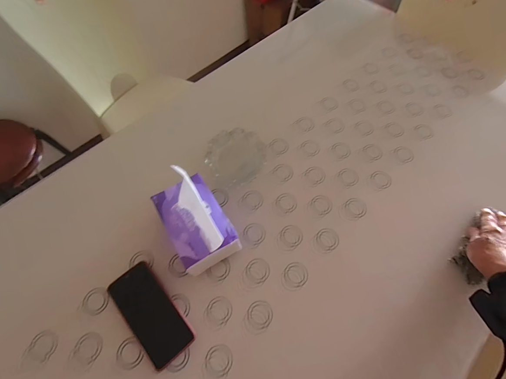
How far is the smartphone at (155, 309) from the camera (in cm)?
44.5
